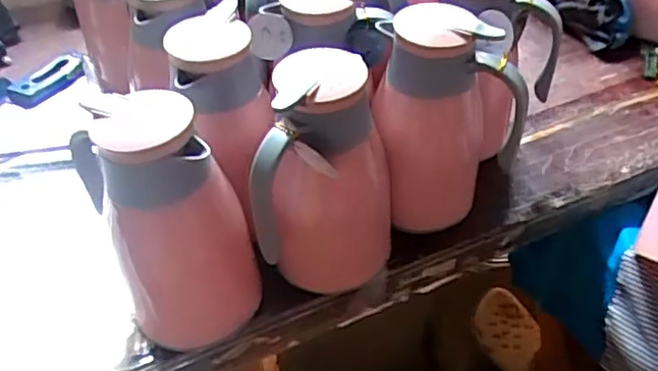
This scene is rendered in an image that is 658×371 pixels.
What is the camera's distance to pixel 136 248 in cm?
58.6

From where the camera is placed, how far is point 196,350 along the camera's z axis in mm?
657

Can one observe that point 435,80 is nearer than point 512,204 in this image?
Yes

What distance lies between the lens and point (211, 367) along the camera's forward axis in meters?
0.678

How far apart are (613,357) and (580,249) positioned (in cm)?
18.9

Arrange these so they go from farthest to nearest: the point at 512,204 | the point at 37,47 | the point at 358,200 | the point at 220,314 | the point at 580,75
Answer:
1. the point at 37,47
2. the point at 580,75
3. the point at 512,204
4. the point at 358,200
5. the point at 220,314

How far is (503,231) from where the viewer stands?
0.778 metres

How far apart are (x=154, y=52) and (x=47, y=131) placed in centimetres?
26.1

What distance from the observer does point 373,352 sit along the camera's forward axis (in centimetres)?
134.9

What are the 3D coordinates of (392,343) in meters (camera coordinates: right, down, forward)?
(0.137, 0.341, 1.350)

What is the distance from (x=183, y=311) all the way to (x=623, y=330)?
537 millimetres

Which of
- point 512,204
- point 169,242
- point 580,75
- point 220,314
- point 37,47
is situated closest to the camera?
point 169,242

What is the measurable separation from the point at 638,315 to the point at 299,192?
1.487ft

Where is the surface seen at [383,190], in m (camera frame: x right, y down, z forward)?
(0.066, 0.006, 0.757)

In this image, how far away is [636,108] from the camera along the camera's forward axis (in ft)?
3.121

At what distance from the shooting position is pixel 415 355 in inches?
52.96

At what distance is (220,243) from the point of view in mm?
604

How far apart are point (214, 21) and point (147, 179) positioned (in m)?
0.215

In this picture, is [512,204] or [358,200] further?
[512,204]

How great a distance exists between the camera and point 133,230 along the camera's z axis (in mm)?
571

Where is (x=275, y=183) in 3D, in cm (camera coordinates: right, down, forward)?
(-5.1, -0.1, 59.7)

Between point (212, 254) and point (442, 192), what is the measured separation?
0.327 meters

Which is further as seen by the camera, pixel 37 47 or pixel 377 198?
pixel 37 47
